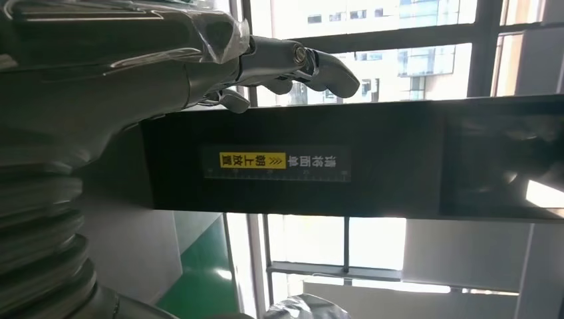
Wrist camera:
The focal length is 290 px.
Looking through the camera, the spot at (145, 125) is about 13.5 inches away.
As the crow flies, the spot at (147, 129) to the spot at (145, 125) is 0.2 inches.
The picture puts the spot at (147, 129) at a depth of 13.5 inches.
